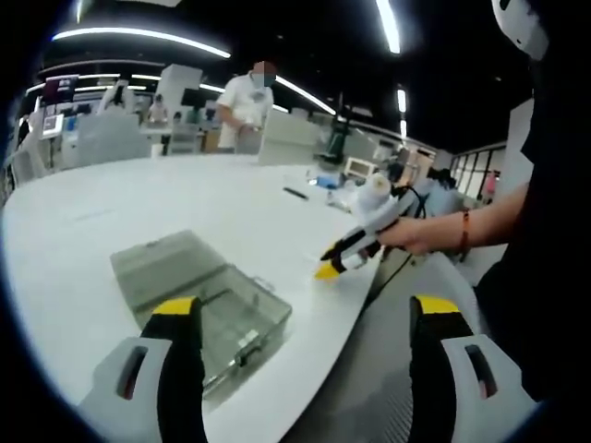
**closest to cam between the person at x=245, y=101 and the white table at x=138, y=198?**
The white table sits closer.

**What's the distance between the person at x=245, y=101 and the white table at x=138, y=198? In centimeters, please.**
Best guess: 127.0 centimeters.

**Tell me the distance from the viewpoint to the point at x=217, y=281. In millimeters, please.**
About 254 millimeters from the camera.

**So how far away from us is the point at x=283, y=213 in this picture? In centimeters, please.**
That's 59.9 centimeters.

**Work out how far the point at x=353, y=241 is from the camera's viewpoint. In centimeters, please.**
About 36.8 centimeters from the camera.

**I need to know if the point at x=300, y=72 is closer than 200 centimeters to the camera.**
no

